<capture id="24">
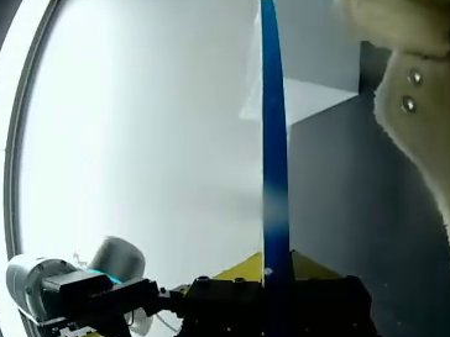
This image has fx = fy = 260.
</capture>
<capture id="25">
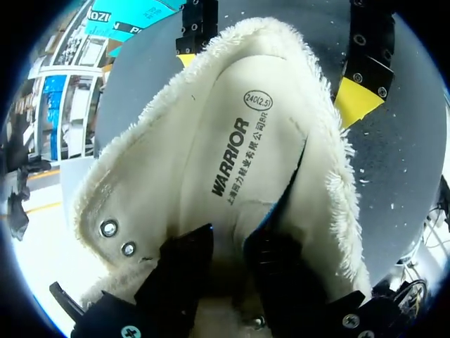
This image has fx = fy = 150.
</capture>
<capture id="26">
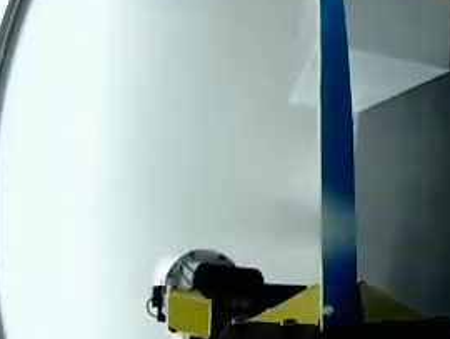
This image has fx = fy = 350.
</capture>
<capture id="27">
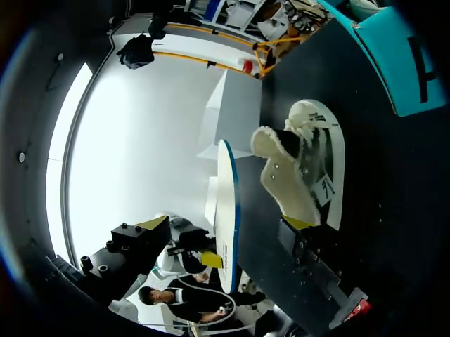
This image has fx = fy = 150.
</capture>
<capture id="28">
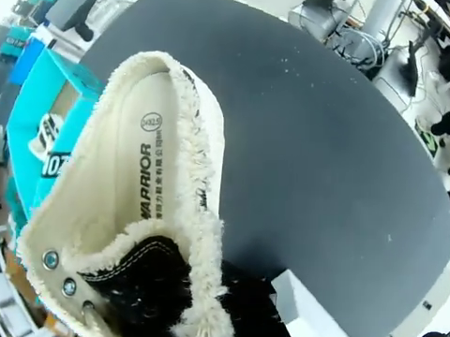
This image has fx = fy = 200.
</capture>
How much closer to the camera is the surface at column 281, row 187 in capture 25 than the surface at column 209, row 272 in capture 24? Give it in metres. 1.45 metres
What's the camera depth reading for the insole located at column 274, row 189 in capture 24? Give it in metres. About 0.09 metres
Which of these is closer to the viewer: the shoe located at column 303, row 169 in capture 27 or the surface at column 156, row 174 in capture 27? The shoe located at column 303, row 169 in capture 27
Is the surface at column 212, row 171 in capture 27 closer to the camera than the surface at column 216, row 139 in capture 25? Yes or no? No
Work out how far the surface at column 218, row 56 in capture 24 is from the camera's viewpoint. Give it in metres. About 1.55 metres
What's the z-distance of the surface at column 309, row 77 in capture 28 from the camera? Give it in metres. About 0.32 metres
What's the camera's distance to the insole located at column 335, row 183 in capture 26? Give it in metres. About 0.09 metres
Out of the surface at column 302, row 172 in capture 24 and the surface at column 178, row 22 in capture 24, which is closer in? The surface at column 302, row 172 in capture 24
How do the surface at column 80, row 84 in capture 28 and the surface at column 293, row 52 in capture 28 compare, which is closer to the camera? The surface at column 80, row 84 in capture 28
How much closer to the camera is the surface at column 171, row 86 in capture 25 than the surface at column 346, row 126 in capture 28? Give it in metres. 0.24 metres
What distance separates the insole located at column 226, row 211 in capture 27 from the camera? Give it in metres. About 0.19 metres
